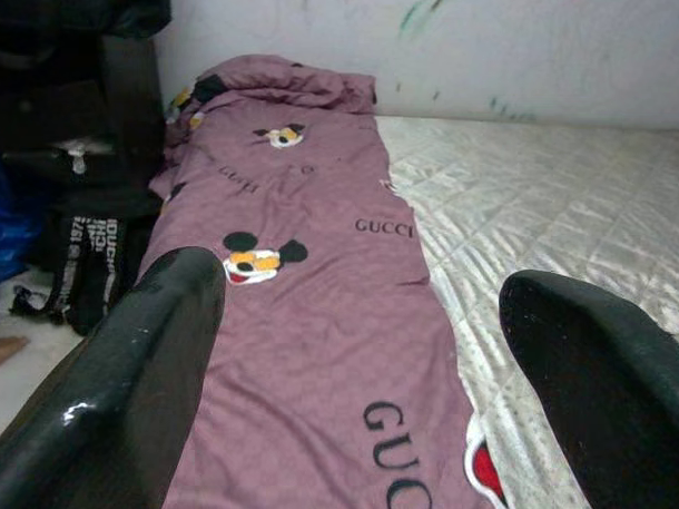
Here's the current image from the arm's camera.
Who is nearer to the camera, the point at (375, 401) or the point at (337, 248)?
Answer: the point at (375, 401)
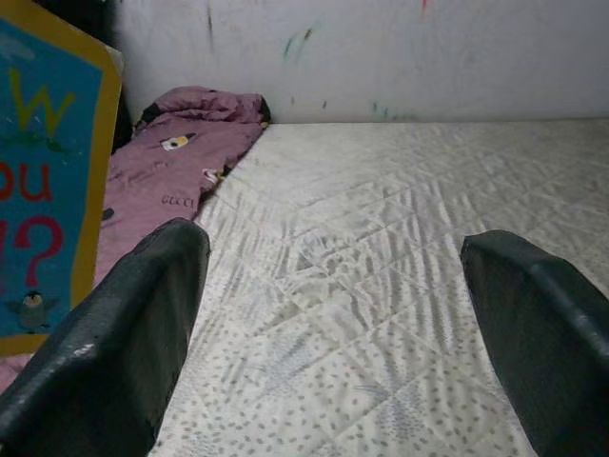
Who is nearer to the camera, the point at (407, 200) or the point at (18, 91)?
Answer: the point at (18, 91)
